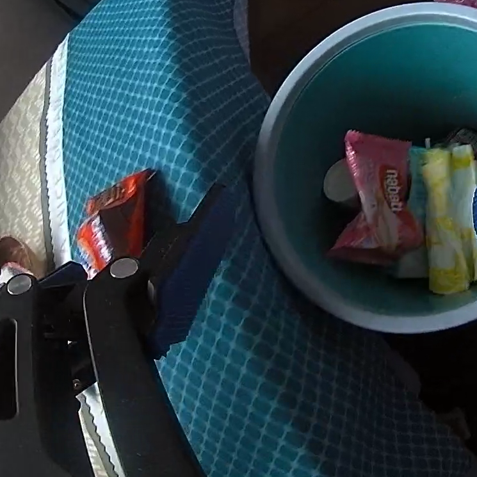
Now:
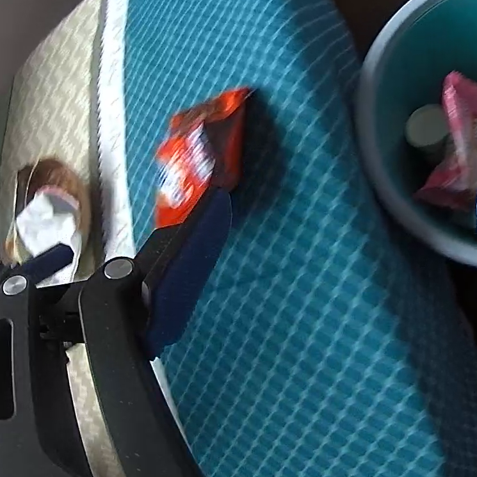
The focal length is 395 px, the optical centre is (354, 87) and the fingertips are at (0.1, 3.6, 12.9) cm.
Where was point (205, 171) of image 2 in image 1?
[106, 255]
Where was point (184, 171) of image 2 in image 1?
[94, 255]
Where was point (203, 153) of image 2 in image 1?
[103, 239]
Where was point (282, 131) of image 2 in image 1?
[177, 209]
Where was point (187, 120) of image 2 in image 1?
[100, 203]
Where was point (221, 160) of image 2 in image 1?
[123, 243]
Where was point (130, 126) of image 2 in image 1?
[70, 204]
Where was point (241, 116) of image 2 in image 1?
[142, 198]
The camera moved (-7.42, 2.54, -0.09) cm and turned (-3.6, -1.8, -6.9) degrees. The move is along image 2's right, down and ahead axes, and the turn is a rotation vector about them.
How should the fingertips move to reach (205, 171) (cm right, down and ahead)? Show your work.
Same point in image 1: (106, 255)
Lens distortion: too large to triangulate
Depth by eye ≈ 20.3 cm
Right of the camera ≈ -8.2 cm
Down from the camera ≈ 4.6 cm
From the fingertips = (right, down, depth) - fingertips = (-8.2, 4.6, 20.3) - (0.1, 3.6, 12.9) = (-8.3, 1.0, 7.4) cm
Between the fingers? no
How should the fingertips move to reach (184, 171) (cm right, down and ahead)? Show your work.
Same point in image 1: (94, 255)
Lens distortion: too large to triangulate
Depth by eye ≈ 21.1 cm
Right of the camera ≈ -9.9 cm
Down from the camera ≈ 4.9 cm
From the fingertips = (right, down, depth) - fingertips = (-9.9, 4.9, 21.1) - (0.1, 3.6, 12.9) = (-10.0, 1.3, 8.2) cm
Between the fingers? no
